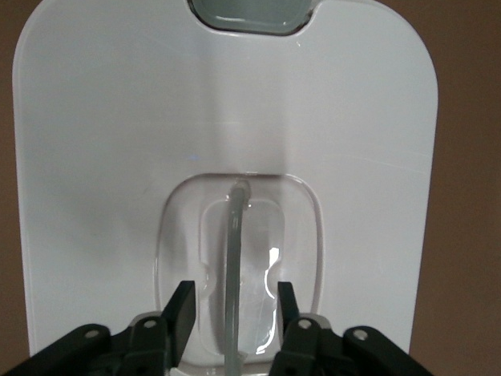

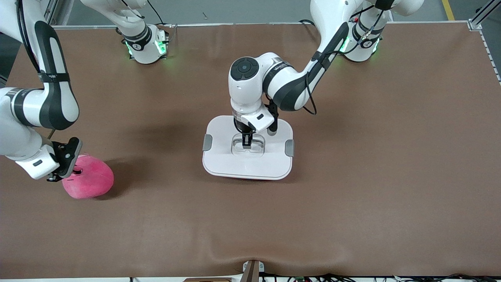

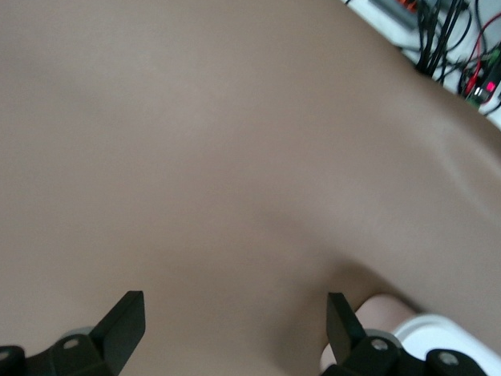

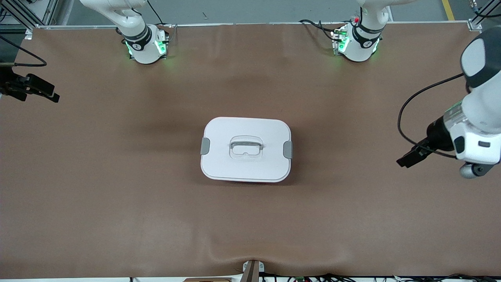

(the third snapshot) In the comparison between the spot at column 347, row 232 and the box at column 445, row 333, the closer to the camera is the box at column 445, row 333.
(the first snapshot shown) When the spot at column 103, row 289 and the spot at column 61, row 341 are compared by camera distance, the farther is the spot at column 103, row 289.
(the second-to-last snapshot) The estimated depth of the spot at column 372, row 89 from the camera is 52.8 centimeters.
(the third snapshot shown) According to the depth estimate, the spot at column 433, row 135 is 54.4 centimeters from the camera.
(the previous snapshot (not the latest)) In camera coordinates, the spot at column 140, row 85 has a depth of 50.8 centimeters.
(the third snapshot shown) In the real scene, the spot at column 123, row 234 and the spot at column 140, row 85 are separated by 25.3 centimeters, point to point.
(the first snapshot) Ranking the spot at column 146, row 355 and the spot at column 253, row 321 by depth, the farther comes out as the spot at column 253, row 321.
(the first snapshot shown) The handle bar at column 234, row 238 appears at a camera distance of 17.8 centimeters.
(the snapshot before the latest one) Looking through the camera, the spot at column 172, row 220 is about 54.1 centimeters away.
